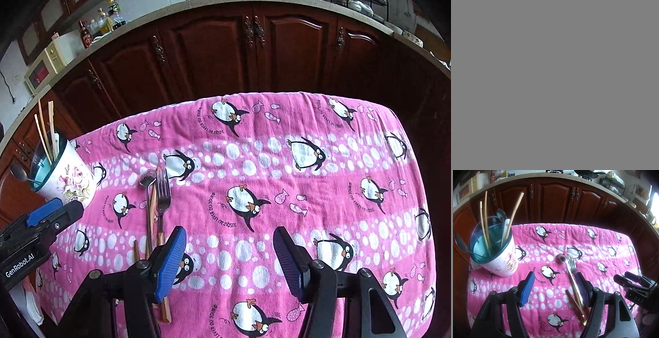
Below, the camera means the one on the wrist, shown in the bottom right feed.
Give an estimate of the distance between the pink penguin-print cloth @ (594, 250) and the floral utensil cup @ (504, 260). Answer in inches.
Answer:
11.8 in
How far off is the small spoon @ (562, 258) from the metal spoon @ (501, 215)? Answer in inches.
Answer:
8.4 in
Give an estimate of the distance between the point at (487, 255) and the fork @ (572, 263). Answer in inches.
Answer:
10.2 in
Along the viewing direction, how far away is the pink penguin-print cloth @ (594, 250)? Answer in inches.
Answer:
11.2 in
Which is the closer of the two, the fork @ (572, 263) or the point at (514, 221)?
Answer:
the fork @ (572, 263)
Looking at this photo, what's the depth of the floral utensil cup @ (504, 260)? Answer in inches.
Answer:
5.6 in
